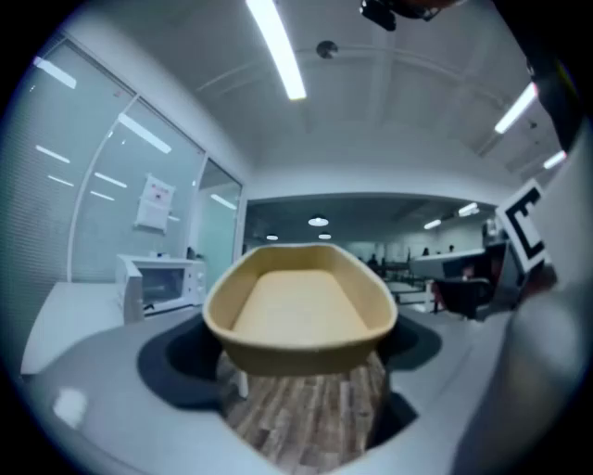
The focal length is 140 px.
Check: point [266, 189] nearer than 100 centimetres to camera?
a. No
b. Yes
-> a
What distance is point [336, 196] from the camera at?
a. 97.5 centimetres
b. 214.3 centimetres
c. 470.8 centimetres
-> b
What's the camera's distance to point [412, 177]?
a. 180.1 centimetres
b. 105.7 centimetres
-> a
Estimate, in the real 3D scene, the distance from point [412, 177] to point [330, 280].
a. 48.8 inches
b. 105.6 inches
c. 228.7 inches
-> b
